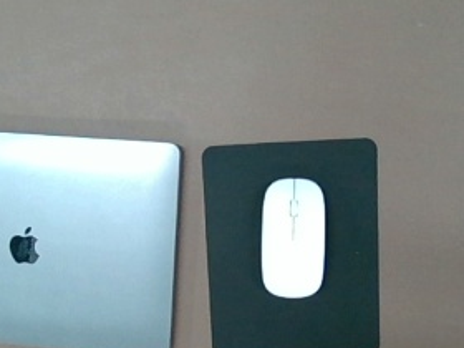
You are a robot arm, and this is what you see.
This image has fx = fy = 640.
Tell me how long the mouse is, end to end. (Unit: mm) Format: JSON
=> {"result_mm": 112}
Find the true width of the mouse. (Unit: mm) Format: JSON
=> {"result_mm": 57}
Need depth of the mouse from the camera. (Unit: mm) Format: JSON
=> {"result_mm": 595}
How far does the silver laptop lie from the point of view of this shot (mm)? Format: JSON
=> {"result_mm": 634}
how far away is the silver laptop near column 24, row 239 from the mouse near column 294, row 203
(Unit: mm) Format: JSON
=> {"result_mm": 267}
